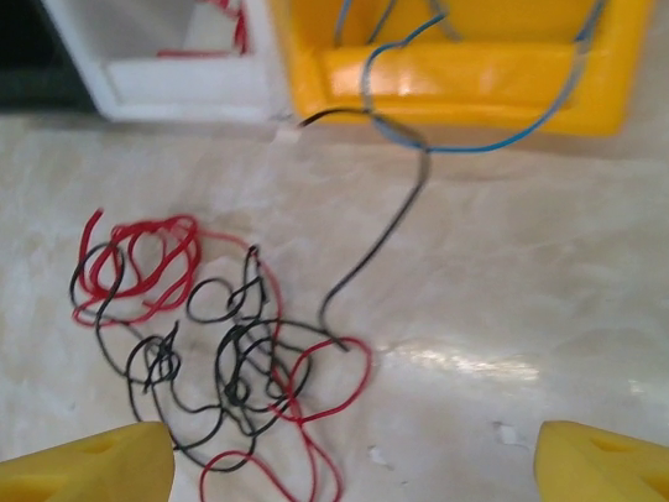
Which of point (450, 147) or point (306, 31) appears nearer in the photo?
point (306, 31)

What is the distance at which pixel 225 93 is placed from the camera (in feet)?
0.70

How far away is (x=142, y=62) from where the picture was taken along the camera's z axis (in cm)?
22.9

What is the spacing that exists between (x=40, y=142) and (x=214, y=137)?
0.497 feet

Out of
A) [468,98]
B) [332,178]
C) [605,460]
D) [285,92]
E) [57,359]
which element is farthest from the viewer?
[57,359]

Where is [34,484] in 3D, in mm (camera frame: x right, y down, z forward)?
(-44, 34, 71)

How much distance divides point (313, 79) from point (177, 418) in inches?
6.63

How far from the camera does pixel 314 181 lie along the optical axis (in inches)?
9.02

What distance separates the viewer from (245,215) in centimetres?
24.3

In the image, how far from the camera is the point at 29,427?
0.28 metres

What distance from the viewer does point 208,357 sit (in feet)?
0.77

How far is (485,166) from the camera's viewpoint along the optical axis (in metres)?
0.20

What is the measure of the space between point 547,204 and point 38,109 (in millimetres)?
282

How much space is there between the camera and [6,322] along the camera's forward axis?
1.011 ft

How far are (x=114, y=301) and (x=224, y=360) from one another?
0.273 feet

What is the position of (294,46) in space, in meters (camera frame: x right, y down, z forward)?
(-0.014, -0.076, 0.182)

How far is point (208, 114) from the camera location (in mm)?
225

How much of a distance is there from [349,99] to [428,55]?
3.4cm

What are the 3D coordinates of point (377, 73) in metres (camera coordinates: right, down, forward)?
(0.016, -0.063, 0.174)

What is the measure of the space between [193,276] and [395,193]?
112 millimetres

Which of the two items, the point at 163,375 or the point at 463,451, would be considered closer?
the point at 463,451

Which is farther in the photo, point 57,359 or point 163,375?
point 57,359

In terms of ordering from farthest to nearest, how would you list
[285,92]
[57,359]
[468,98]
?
1. [57,359]
2. [285,92]
3. [468,98]
